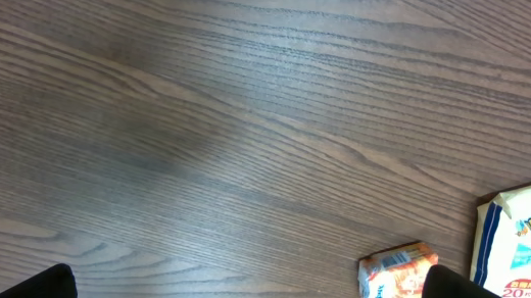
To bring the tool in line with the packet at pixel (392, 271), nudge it right.
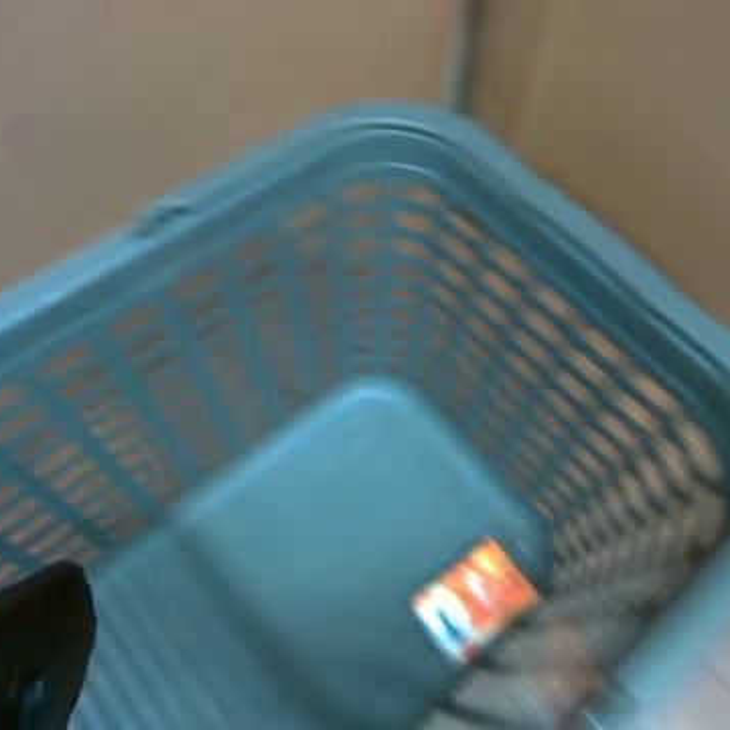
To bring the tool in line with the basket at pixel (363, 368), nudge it left.
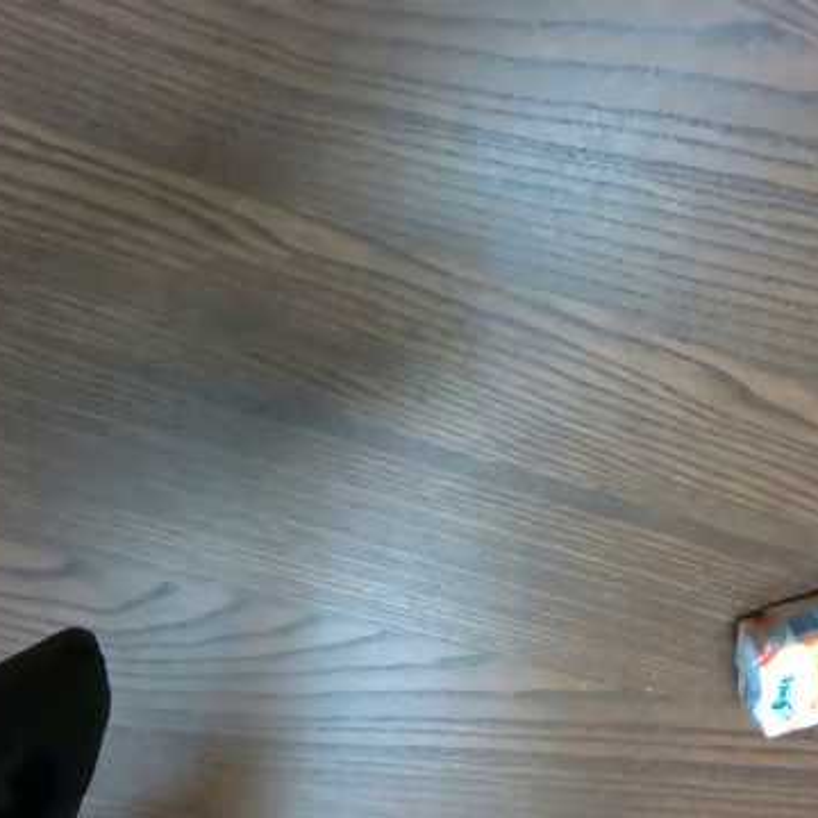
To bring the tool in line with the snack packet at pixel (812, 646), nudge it right.
